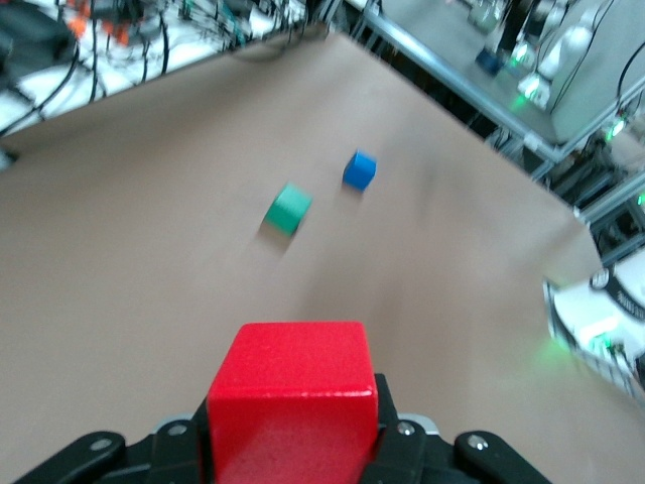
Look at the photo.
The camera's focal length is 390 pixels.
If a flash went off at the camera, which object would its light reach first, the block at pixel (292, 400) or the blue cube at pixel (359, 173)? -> the block
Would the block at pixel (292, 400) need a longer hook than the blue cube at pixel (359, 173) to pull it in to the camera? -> no
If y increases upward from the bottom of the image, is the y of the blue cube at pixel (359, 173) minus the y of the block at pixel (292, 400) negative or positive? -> positive
